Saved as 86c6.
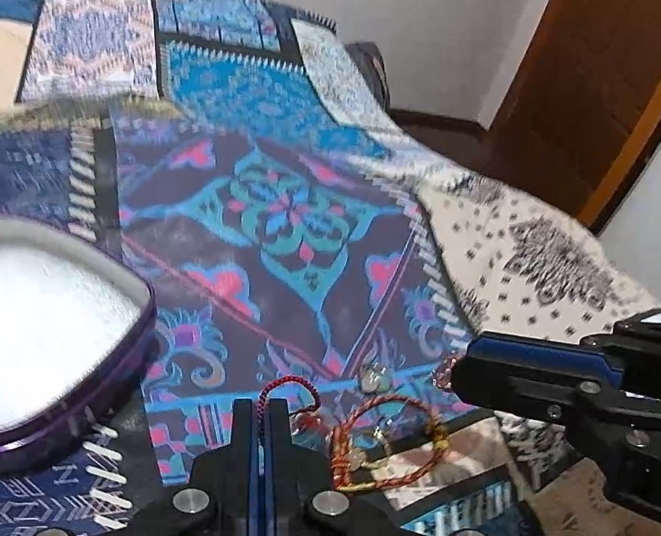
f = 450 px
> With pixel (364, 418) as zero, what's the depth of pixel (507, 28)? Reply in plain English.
Looks like 62.9 inches.
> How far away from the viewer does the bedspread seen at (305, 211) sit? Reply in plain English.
The camera is 9.8 inches from the bedspread seen at (305, 211).
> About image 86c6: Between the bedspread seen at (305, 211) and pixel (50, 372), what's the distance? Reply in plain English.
Around 6.3 inches, point to point.
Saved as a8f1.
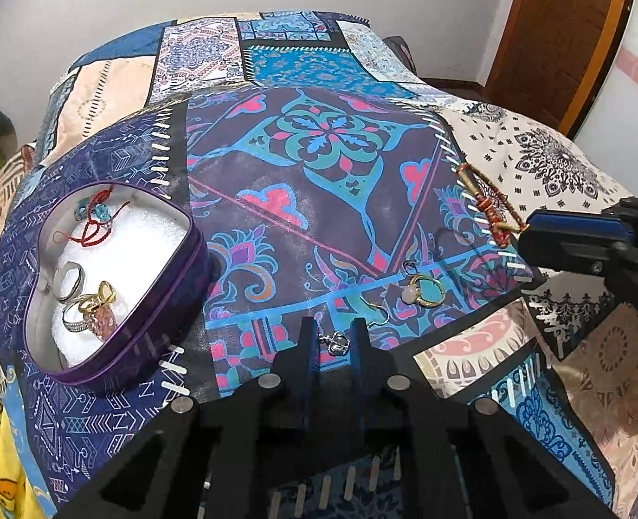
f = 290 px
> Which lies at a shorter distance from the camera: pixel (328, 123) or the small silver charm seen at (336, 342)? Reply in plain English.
The small silver charm seen at (336, 342) is nearer the lens.
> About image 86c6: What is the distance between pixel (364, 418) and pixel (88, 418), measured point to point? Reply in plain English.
Close to 4.6 inches.
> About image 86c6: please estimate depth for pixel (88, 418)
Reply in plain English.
About 5.1 inches.
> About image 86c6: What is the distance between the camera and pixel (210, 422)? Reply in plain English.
6.3 inches.
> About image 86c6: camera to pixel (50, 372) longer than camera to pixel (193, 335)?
No.
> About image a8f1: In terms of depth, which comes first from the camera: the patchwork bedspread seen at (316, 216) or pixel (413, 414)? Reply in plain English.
Closer: pixel (413, 414)
